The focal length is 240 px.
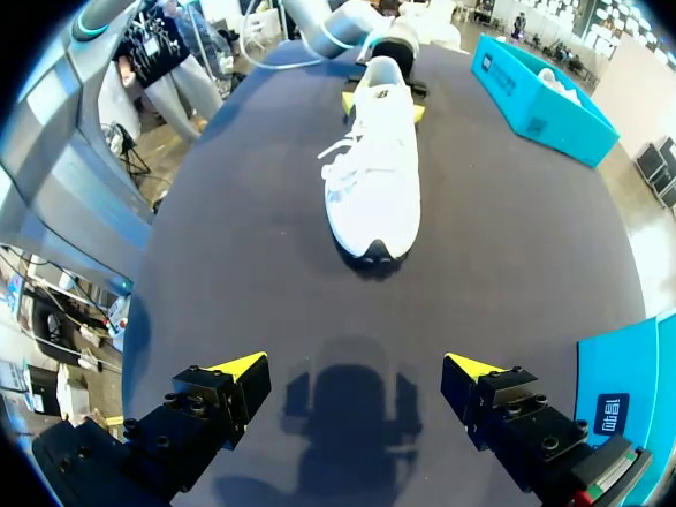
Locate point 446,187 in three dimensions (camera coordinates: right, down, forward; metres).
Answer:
(0.145, -0.092, 0.297)

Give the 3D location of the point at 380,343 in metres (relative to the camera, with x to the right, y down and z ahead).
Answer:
(0.041, 0.088, 0.223)

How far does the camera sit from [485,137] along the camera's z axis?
346 mm

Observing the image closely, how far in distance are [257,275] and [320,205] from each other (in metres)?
0.113

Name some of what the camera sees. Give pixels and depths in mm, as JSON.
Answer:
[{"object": "shoe", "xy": [376, 171], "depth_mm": 214}]

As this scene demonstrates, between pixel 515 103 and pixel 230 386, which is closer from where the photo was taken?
pixel 230 386

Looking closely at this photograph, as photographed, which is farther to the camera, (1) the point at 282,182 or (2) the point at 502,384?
(1) the point at 282,182

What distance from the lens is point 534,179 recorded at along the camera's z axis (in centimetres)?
30.3

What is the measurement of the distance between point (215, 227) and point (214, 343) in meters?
0.150

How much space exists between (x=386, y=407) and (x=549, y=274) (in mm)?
273

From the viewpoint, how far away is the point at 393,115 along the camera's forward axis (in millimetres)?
227

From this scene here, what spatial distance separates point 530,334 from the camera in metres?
0.206

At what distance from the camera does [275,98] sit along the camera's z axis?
42.7 cm

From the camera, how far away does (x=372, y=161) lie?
0.706ft

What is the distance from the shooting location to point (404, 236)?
0.212 metres

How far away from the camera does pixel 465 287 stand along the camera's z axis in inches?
9.40

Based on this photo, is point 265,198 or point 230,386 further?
point 265,198

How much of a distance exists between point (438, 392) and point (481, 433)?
0.542 ft
